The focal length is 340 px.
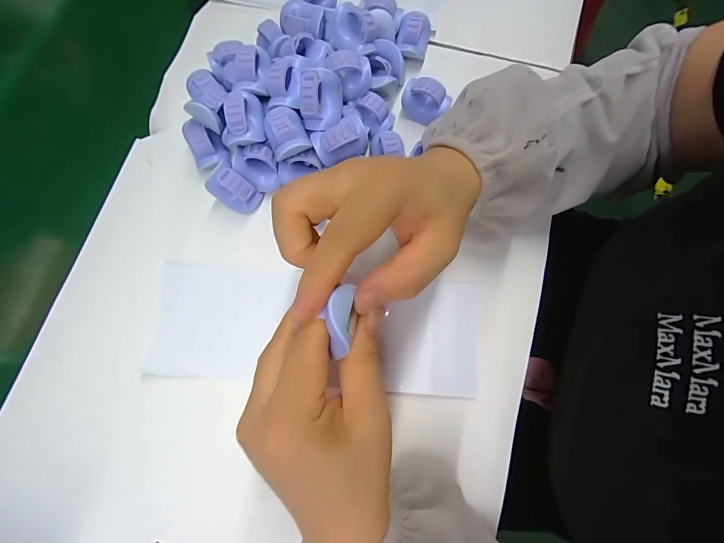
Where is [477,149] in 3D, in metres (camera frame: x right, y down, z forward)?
(0.070, -0.074, 0.206)

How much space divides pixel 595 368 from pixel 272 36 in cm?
44.5

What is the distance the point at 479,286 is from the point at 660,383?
0.123 m

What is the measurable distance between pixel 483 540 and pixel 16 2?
4.570 ft

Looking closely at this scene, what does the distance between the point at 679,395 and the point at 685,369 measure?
1.4 cm

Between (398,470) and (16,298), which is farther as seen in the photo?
(16,298)

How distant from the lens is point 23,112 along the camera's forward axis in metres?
1.021

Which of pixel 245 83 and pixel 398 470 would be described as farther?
pixel 245 83

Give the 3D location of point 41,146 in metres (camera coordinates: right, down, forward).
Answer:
(-1.037, -0.404, 1.102)

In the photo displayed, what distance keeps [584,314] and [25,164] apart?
1565 millimetres

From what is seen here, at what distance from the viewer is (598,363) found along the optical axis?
348 mm

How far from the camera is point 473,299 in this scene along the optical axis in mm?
272

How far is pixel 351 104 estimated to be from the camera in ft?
0.943

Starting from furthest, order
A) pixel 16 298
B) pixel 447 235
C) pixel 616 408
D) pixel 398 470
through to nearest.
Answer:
pixel 16 298 → pixel 616 408 → pixel 398 470 → pixel 447 235

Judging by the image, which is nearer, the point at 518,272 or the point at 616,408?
the point at 518,272

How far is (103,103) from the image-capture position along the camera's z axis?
109.7 centimetres

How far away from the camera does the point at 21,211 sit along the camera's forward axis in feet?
3.816

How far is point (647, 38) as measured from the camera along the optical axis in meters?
0.243

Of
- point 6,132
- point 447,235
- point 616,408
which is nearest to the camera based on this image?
point 447,235

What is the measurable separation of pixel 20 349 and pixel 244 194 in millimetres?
1581

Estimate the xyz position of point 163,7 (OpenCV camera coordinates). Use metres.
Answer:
(-0.537, -0.715, 0.921)

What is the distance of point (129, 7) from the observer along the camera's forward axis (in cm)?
91.1

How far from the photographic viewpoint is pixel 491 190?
0.689 feet
